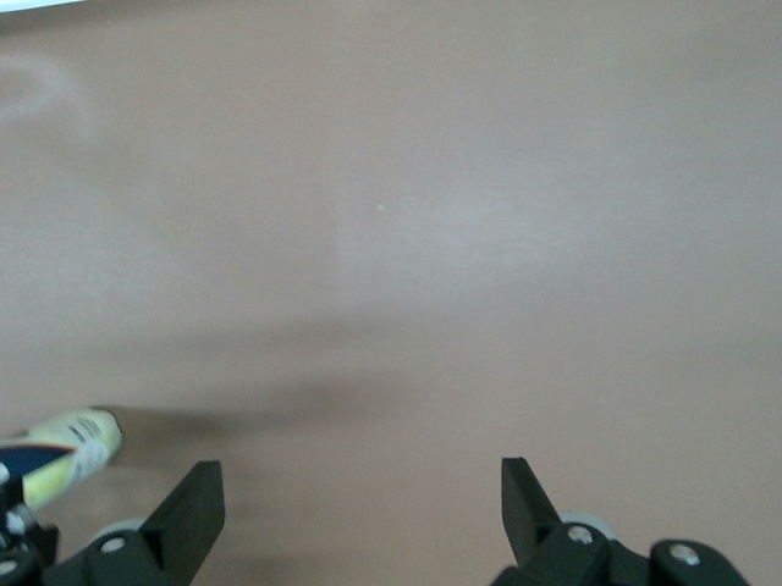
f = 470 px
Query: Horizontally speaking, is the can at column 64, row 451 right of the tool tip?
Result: No.
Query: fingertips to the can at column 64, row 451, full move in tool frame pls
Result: 31.3 cm to the left; 12.9 cm down; 28.9 cm forward.
